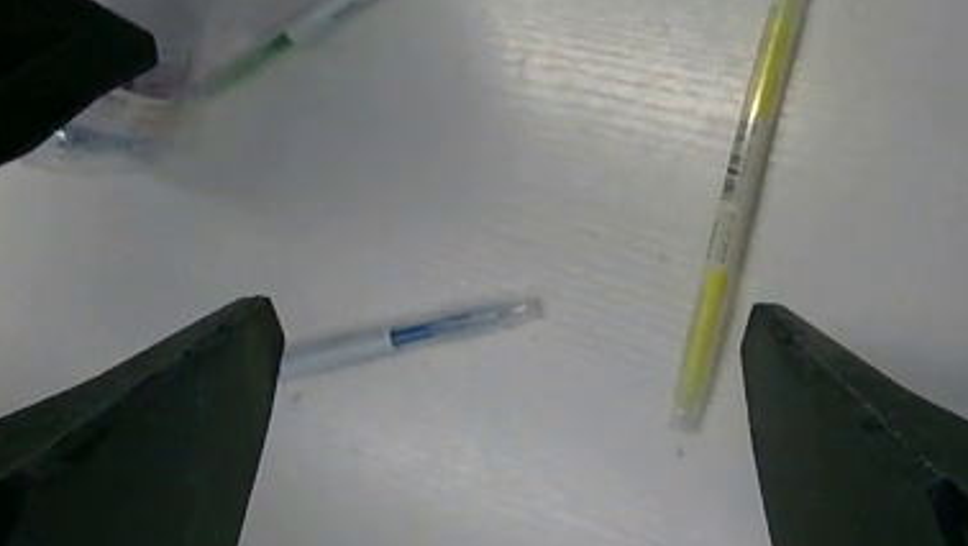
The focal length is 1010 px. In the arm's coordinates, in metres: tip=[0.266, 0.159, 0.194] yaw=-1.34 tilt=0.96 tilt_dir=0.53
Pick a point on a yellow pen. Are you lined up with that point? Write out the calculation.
Yellow pen: pixel (749, 178)
Spot straight below the gripper: (752, 269)
Error right in the image ≈ -0.001 m
Error up in the image ≈ 0.028 m
Image right, in the arm's axes = (cos(yaw), sin(yaw)) = (cos(-1.34), sin(-1.34)) = (0.229, -0.973)
Image up, in the arm's axes = (-sin(yaw), cos(yaw)) = (0.973, 0.229)
Move = error right * image right + error up * image up = -0.001 * (0.229, -0.973) + 0.028 * (0.973, 0.229) = (0.027, 0.007) m
Target = tip + move = (0.266, 0.159) + (0.027, 0.007) = (0.293, 0.166) m
Length of the move = sqrt(0.027^2 + 0.007^2) = 0.028 m
Lined up (within 0.02 m)? 0.028 >= 0.02, so no
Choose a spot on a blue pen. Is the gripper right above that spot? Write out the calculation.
Blue pen: pixel (408, 337)
Spot straight below the gripper: (752, 269)
Error right in the image ≈ -0.120 m
Error up in the image ≈ -0.026 m
Image right, in the arm's axes = (cos(yaw), sin(yaw)) = (cos(-1.34), sin(-1.34)) = (0.229, -0.973)
Image up, in the arm's axes = (-sin(yaw), cos(yaw)) = (0.973, 0.229)
Move = error right * image right + error up * image up = -0.120 * (0.229, -0.973) + (-0.026) * (0.973, 0.229) = (-0.053, 0.111) m
Target = tip + move = (0.266, 0.159) + (-0.053, 0.111) = (0.213, 0.270) m
Length of the move = sqrt((-0.053)^2 + 0.111^2) = 0.123 m
Lined up (within 0.02 m)? 0.123 >= 0.02, so no
